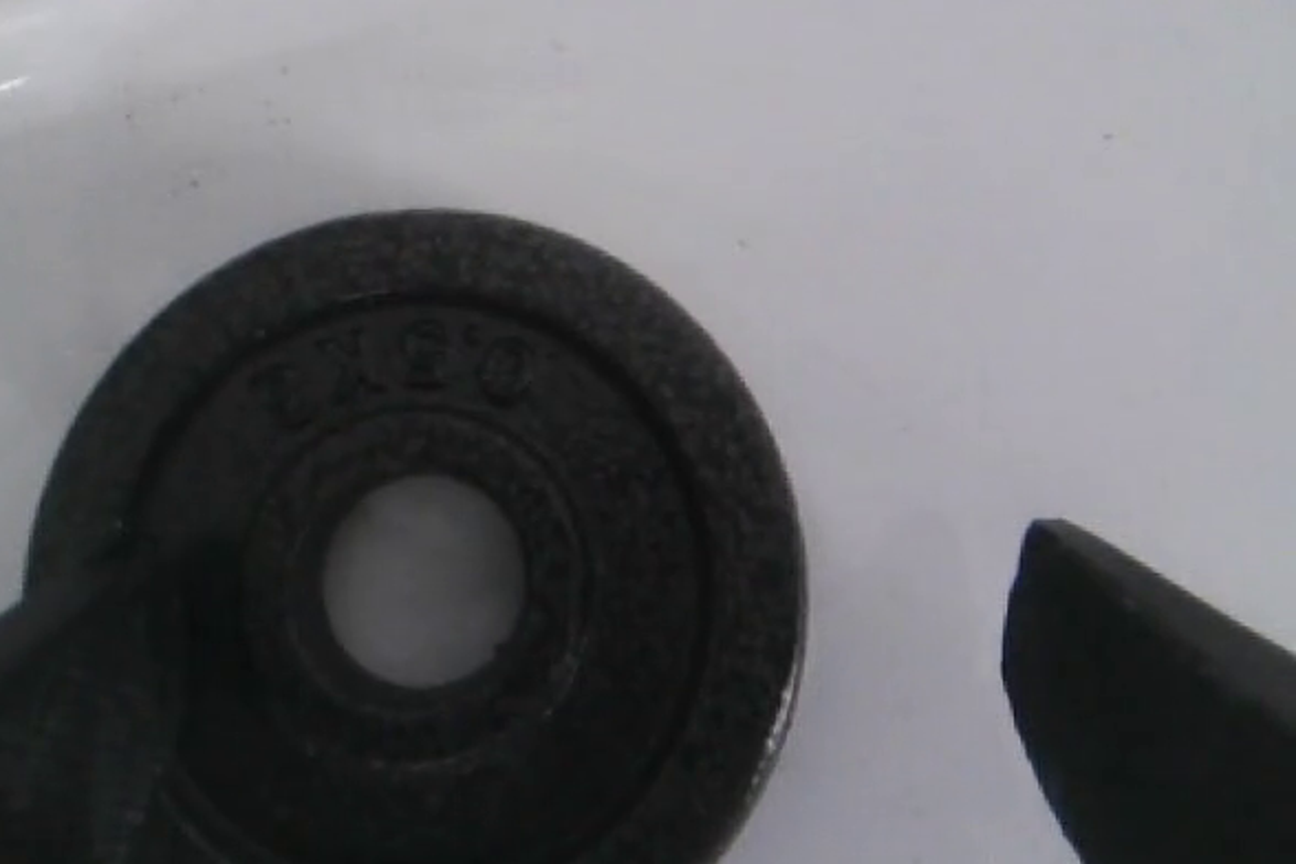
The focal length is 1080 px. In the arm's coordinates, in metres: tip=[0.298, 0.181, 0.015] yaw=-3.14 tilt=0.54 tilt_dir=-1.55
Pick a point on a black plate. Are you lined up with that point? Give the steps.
Black plate: pixel (613, 386)
Spot straight below the gripper: (600, 619)
Gap right in the picture ≈ 0.001 m
Gap up in the picture ≈ 0.025 m
Picture right, in the arm's axes = (cos(yaw), sin(yaw)) = (cos(-3.14), sin(-3.14)) = (-1.000, -0.002)
Picture up, in the arm's axes = (-sin(yaw), cos(yaw)) = (0.002, -1.000)
Move = gap right * picture right + gap up * picture up = 0.001 * (-1.000, -0.002) + 0.025 * (0.002, -1.000) = (-0.001, -0.025) m
New position = tip + move = (0.298, 0.181) + (-0.001, -0.025) = (0.297, 0.156) m
Distance to move = sqrt((-0.001)^2 + (-0.025)^2) = 0.025 m
Lined up (within 0.02 m)? 0.025 >= 0.02, so no
